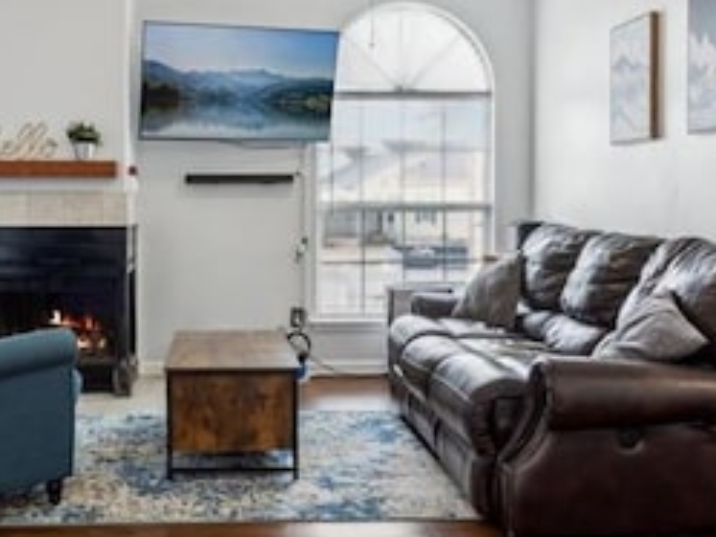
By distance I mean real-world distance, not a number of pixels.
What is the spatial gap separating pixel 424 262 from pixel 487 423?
3.01 metres

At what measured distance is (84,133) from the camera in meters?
4.98

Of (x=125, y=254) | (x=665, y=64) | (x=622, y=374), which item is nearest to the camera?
(x=622, y=374)

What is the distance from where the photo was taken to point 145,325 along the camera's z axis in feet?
18.8

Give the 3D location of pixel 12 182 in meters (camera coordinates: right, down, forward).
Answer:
(-2.12, -0.53, 5.09)

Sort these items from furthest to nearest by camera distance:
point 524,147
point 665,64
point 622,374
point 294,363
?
point 524,147, point 665,64, point 294,363, point 622,374

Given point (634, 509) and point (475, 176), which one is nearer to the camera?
point (634, 509)

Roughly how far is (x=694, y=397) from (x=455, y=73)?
3.54m

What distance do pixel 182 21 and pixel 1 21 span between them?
119 centimetres

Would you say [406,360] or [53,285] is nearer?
[406,360]

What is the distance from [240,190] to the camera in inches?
227

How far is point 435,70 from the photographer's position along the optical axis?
20.0 ft

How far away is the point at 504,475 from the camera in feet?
10.3

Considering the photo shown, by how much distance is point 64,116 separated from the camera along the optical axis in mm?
5107

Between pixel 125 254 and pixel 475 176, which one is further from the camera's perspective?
pixel 475 176

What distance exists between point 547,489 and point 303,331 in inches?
105

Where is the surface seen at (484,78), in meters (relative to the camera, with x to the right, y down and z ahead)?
(0.85, -1.32, 6.14)

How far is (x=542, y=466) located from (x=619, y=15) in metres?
2.76

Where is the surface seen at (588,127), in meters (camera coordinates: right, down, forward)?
(1.31, -0.83, 5.27)

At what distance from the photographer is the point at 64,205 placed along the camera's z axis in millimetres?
5053

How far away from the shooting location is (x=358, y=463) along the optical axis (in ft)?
12.8

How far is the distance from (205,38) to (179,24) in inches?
7.8

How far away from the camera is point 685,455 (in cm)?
314
